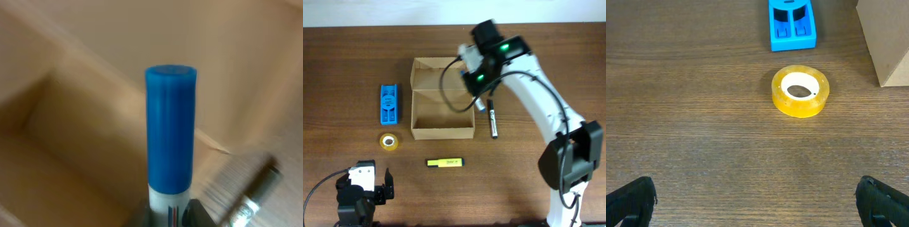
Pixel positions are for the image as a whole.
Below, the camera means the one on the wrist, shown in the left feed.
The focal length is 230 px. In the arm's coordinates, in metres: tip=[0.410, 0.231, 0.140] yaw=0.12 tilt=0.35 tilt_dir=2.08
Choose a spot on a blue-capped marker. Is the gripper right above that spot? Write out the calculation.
Blue-capped marker: at (171, 133)
Spot straight below the gripper: (170, 209)
Error right in the image ~ 0.003 m
Error up in the image ~ 0.035 m
Image right, in the arm's axes = (cos(yaw), sin(yaw)) = (cos(0.12), sin(0.12)) = (0.993, 0.120)
Image up, in the arm's axes = (-sin(yaw), cos(yaw)) = (-0.120, 0.993)
Move = error right * image right + error up * image up = 0.003 * (0.993, 0.120) + 0.035 * (-0.120, 0.993) = (-0.001, 0.035) m
New position = tip + move = (0.410, 0.231) + (-0.001, 0.035) = (0.409, 0.266) m
Distance to move = sqrt((-0.001)**2 + 0.035**2) = 0.035 m
Lined up (within 0.02 m)? 0.035 >= 0.02, so no
